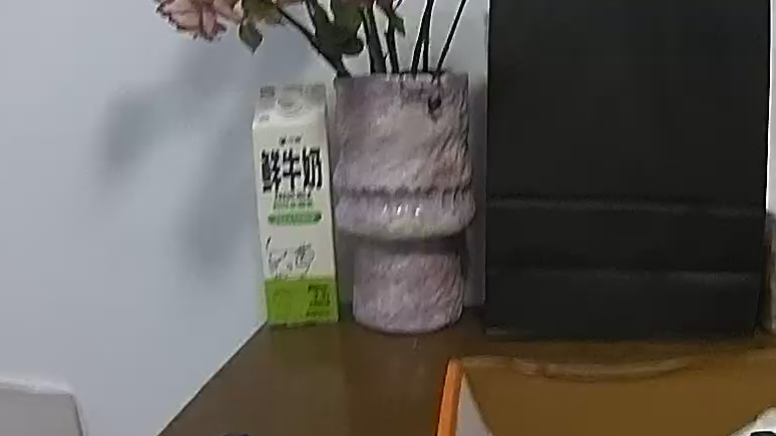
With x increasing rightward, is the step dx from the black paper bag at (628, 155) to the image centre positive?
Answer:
no
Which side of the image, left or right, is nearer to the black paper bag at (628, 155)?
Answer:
right
